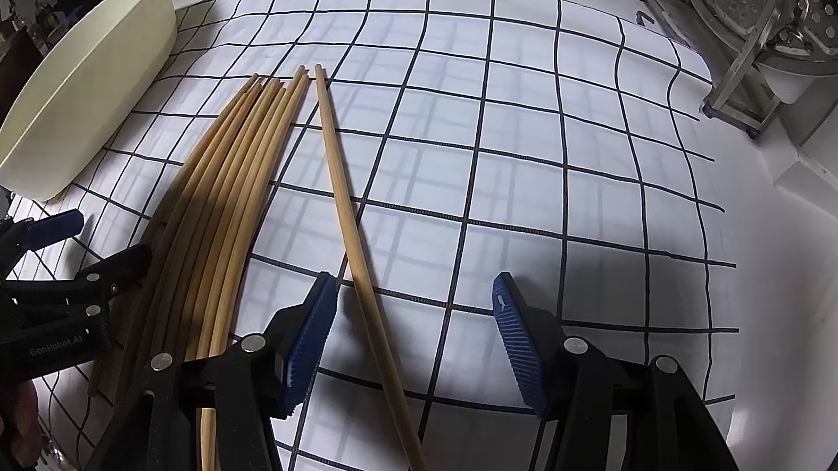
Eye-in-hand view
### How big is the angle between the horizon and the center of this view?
Approximately 68 degrees.

